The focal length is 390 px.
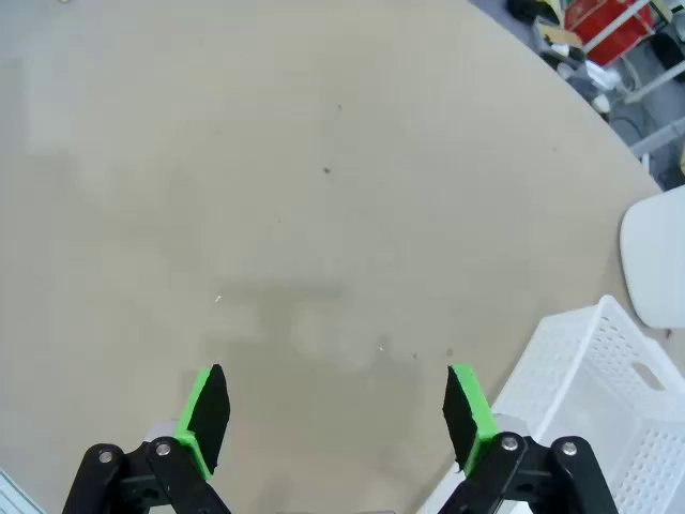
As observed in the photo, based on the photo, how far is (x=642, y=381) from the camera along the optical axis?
24.2cm

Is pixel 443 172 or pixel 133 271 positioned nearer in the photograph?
pixel 133 271

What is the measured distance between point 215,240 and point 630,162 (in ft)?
1.378

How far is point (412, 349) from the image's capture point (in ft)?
0.848

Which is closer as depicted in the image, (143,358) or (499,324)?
(143,358)

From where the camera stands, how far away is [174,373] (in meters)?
0.228

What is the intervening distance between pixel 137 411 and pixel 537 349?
28.3 centimetres

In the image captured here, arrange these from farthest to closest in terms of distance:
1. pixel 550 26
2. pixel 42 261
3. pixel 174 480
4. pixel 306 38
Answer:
pixel 550 26 > pixel 306 38 > pixel 42 261 > pixel 174 480

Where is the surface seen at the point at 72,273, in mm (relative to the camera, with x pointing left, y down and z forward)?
(187, 5, 223)

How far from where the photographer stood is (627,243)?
11.59 inches

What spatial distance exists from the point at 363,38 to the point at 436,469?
0.345 m

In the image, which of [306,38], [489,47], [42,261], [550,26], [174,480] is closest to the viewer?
[174,480]

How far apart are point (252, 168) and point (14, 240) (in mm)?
194

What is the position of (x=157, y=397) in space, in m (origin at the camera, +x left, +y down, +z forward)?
(0.121, 0.086, 0.224)

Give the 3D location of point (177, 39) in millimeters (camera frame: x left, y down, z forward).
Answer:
(135, -184, 258)

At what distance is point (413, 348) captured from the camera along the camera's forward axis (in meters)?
0.259

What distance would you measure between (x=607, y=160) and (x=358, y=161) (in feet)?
0.877

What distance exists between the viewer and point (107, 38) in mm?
247

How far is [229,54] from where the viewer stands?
0.865 feet

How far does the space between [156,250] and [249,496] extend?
6.98 inches

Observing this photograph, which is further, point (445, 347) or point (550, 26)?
point (550, 26)

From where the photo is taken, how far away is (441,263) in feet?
0.888

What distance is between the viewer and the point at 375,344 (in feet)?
0.835
